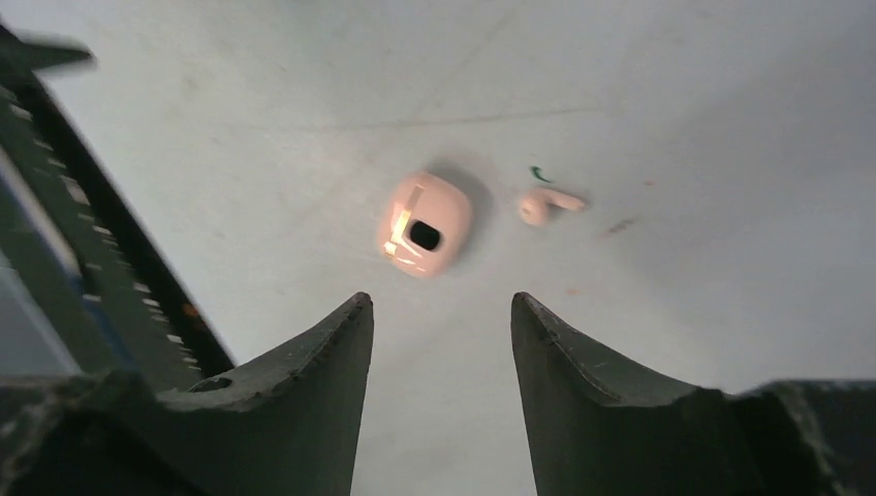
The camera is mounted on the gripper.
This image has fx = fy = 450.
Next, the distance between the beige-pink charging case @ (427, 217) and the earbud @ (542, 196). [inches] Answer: ~2 inches
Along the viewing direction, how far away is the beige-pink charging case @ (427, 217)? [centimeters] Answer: ~23 centimeters
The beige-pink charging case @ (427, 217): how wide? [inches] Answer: ~2 inches
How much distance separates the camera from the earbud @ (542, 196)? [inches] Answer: ~9 inches
